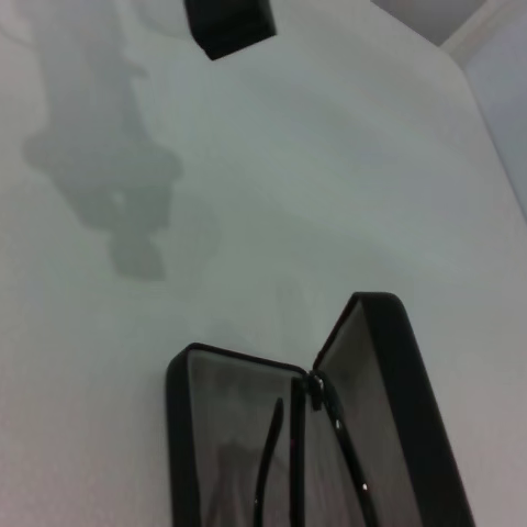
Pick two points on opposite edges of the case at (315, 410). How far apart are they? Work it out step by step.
Actual size ≈ 9.7 cm
Endpoints: (167, 410), (437, 410)
Size in the image = 437 − 167 = 270 px
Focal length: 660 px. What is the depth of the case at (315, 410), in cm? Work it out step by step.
Distance = focal length × actual size ÷ size in the image = 660 × 9.7 ÷ 270 = 23.7 cm
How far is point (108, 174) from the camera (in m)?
0.312
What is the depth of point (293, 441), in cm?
26.6
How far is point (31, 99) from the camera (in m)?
0.309
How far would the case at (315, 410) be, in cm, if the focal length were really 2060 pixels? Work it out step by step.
Distance = focal length × actual size ÷ size in the image = 2060 × 9.7 ÷ 270 = 74.0 cm
